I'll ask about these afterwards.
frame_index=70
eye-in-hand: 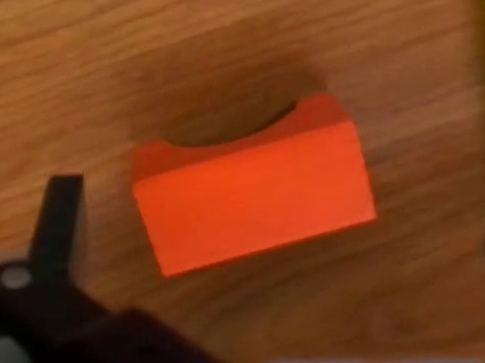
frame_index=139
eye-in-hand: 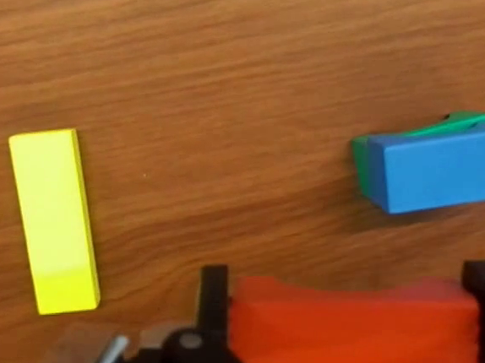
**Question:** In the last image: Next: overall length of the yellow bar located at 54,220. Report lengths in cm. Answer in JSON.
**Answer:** {"value_cm": 9.2}

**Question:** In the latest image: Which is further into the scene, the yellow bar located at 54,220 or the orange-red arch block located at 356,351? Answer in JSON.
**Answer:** {"value": "yellow bar"}

